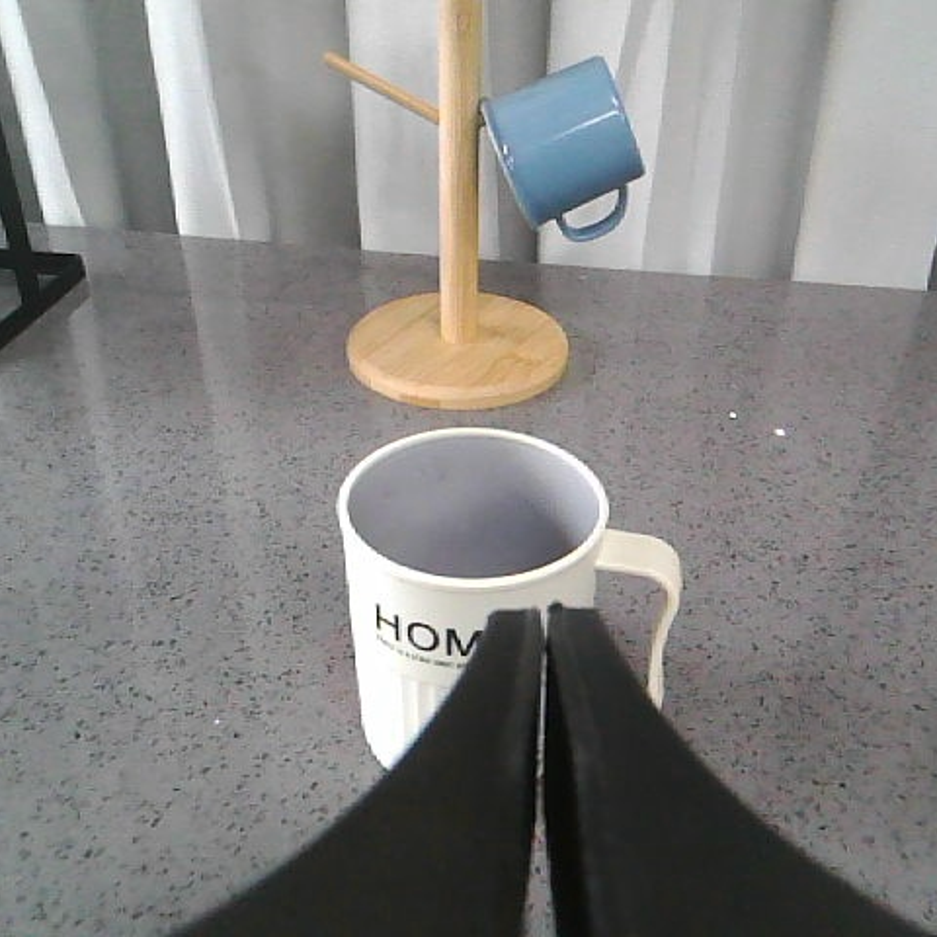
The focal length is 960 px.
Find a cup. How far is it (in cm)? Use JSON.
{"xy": [465, 526], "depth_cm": 34.9}
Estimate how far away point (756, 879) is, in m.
0.06
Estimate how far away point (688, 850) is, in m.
0.07
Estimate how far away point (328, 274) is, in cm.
67.0
